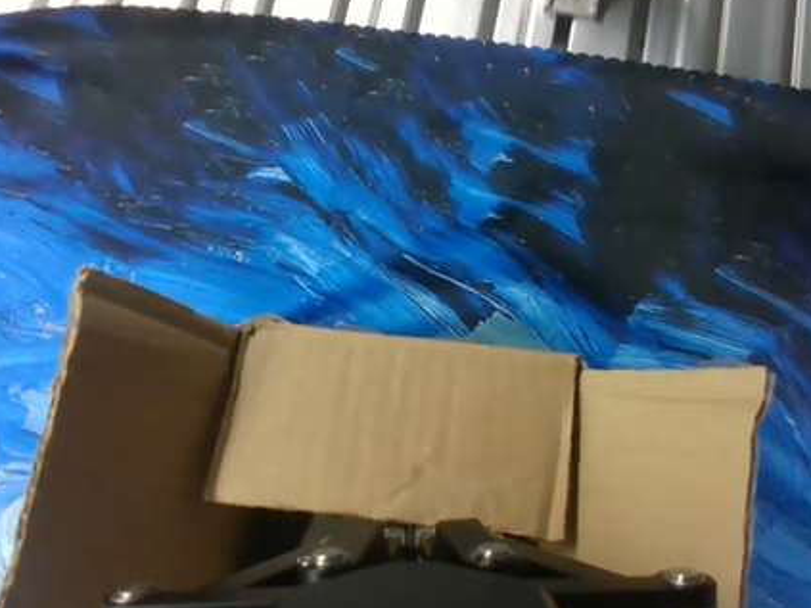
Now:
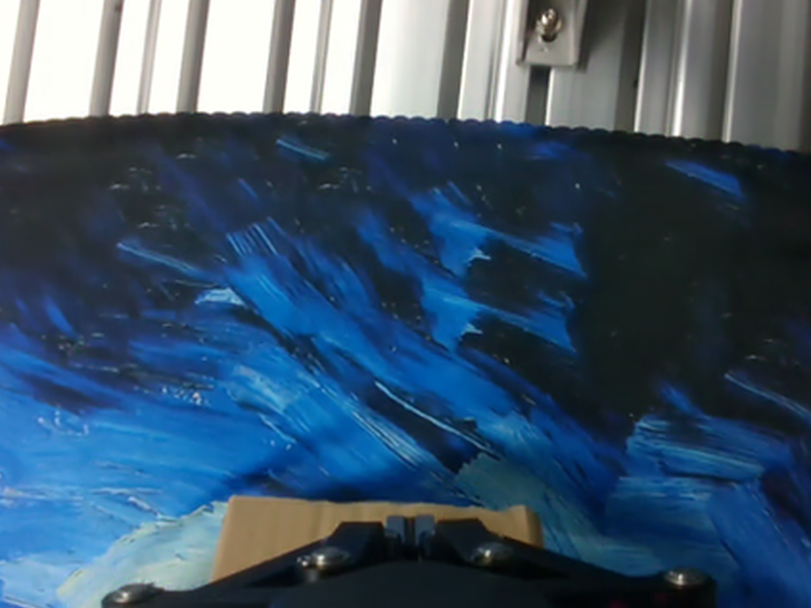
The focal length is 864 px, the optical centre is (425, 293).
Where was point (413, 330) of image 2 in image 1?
[440, 214]
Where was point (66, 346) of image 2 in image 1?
[125, 204]
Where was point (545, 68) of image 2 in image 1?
[568, 17]
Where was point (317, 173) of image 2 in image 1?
[366, 82]
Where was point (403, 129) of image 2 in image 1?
[446, 48]
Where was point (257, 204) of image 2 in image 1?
[312, 102]
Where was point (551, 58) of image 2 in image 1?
[573, 8]
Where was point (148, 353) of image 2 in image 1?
[199, 216]
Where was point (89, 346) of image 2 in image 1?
[146, 205]
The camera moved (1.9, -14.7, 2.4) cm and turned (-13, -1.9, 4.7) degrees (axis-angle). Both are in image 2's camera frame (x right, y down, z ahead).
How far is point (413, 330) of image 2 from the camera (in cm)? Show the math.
In image 1: (440, 214)
Lens distortion: small
With the camera's turn undone = (440, 214) rotated by (13, 1.9, -4.7) degrees = (455, 6)
Disparity in y = 6 − 330 = -324 px
Pixels from centre = 6 − 293 = -287 px
Depth = (focal length × move down − pixels from centre × move ahead) ÷ disparity = (864 × (-14.7) − (-287) × 2.4) ÷ (-324) = (-12700.8 − (-688.8)) ÷ (-324) = -12012 ÷ (-324) = 37.1 cm
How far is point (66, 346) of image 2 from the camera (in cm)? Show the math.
In image 1: (125, 204)
Lens distortion: small
With the camera's turn undone = (125, 204) rotated by (13, 1.9, -4.7) degrees = (129, 25)
Disparity in y = 25 − 346 = -321 px
Pixels from centre = 25 − 293 = -268 px
Depth = (focal length × move down − pixels from centre × move ahead) ÷ disparity = (864 × (-14.7) − (-268) × 2.4) ÷ (-321) = (-12700.8 − (-643.2)) ÷ (-321) = -12057.6 ÷ (-321) = 37.6 cm
